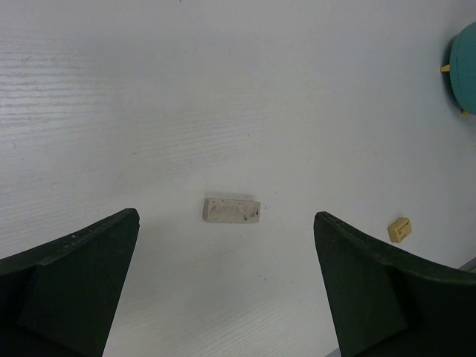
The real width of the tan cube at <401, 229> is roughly 2.6 centimeters.
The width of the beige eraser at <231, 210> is 2.2 centimeters.
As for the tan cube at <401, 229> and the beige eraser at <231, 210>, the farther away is the tan cube.
